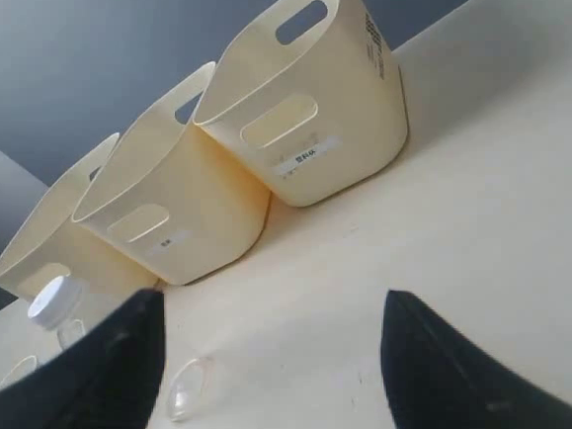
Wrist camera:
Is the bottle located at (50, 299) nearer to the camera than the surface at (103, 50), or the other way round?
That's the bottle located at (50, 299).
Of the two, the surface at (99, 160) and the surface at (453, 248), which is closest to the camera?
That would be the surface at (453, 248).
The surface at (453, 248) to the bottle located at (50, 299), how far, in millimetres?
That's roughly 292 mm.
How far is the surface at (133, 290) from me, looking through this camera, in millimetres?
Maybe 607 mm.
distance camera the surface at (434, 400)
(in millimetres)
90 mm.
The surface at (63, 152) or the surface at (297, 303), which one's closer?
Looks like the surface at (297, 303).
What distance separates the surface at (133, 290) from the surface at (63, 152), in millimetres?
682 mm or so.
